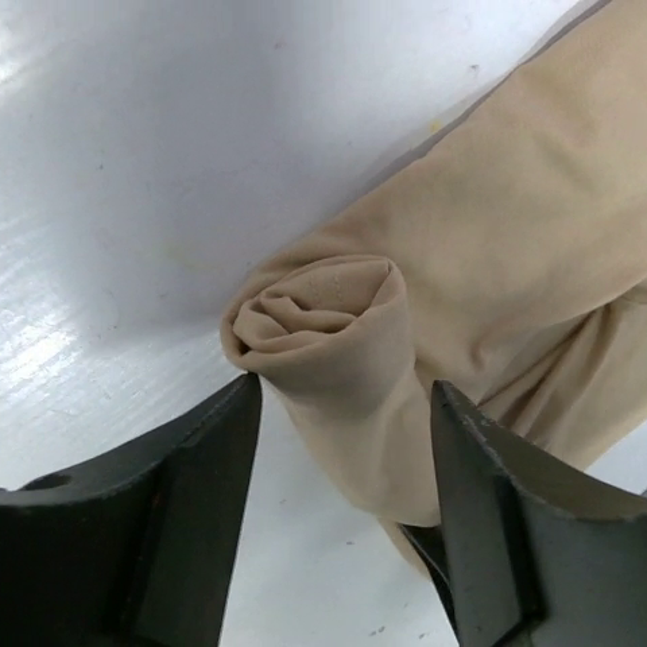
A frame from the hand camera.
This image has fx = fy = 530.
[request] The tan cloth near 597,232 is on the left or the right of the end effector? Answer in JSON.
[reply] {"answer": "right"}
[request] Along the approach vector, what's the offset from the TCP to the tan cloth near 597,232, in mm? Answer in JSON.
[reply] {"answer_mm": 85}
